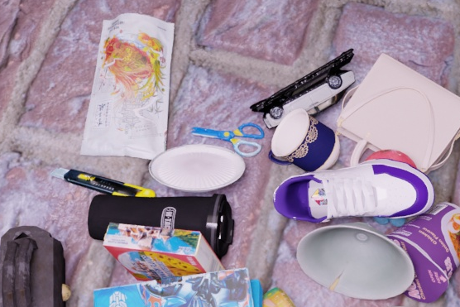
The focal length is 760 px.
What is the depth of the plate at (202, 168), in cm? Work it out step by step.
Opposite edges: (148, 167), (245, 167)
True span: about 15.7 cm
Apparent span = 245 - 148 = 97 px
Distance = focal length * true span / apparent span = 760 * 15.7 / 97 = 123.0 cm
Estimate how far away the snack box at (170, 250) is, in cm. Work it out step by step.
Opposite edges: (106, 248), (219, 259)
True span: about 16.8 cm
Apparent span = sqrt((219 - 106)^2 + (259 - 248)^2) = 114 px
Distance = focal length * true span / apparent span = 760 * 16.8 / 114 = 112.0 cm
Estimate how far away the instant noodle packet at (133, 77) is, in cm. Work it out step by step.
Opposite edges: (134, 13), (122, 155)
True span: about 25.2 cm
Apparent span = sqrt((134 - 122)^2 + (155 - 13)^2) = 143 px
Distance = focal length * true span / apparent span = 760 * 25.2 / 143 = 133.9 cm
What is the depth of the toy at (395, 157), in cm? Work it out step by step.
Opposite edges: (392, 149), (392, 226)
True span: about 12.0 cm
Apparent span = 226 - 149 = 77 px
Distance = focal length * true span / apparent span = 760 * 12.0 / 77 = 118.4 cm
